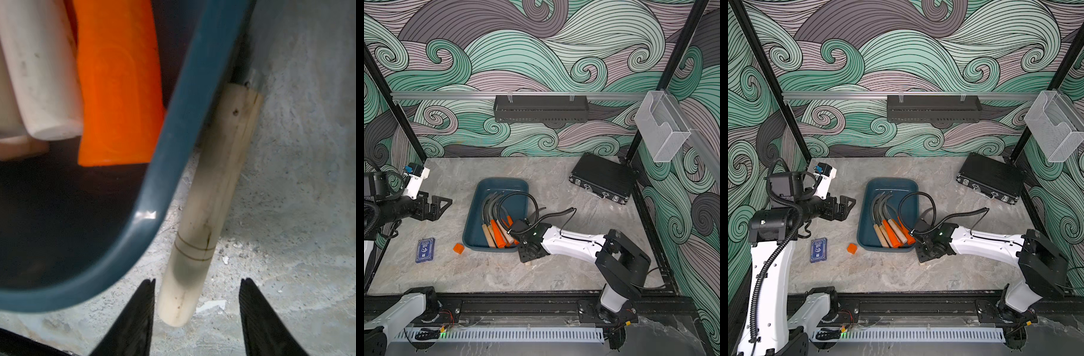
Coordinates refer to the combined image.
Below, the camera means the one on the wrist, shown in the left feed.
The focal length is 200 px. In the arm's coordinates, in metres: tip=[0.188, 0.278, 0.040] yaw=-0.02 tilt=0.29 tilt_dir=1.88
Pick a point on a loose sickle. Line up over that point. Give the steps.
Loose sickle: pixel (211, 191)
Spot straight below the gripper: (196, 273)
Gap right in the image ~ 0.007 m
Gap up in the image ~ 0.042 m
Image right, in the arm's axes = (cos(yaw), sin(yaw)) = (cos(-0.02), sin(-0.02)) = (1.000, -0.020)
Image up, in the arm's axes = (-sin(yaw), cos(yaw)) = (0.020, 1.000)
Move = gap right * image right + gap up * image up = 0.007 * (1.000, -0.020) + 0.042 * (0.020, 1.000) = (0.008, 0.042) m
New position = tip + move = (0.188, 0.278) + (0.008, 0.042) = (0.196, 0.320) m
Distance to move = sqrt(0.008**2 + 0.042**2) = 0.043 m
Lined up before moving (within 0.02 m)? 0.043 >= 0.02, so no
